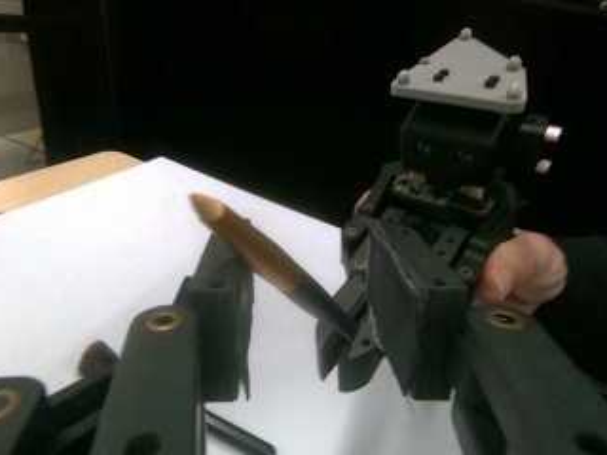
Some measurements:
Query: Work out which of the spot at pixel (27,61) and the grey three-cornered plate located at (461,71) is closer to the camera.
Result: The grey three-cornered plate located at (461,71)
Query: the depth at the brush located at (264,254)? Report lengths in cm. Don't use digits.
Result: Eight centimetres
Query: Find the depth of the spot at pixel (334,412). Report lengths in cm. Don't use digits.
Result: Thirty centimetres
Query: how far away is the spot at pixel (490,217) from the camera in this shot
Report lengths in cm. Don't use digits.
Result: Twenty centimetres
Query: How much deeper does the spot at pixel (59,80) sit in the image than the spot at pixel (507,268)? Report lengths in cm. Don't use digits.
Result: One hundred three centimetres
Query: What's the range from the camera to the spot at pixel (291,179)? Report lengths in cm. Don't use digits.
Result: One hundred sixteen centimetres
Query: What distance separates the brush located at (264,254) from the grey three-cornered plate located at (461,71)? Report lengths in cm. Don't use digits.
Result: Fifteen centimetres
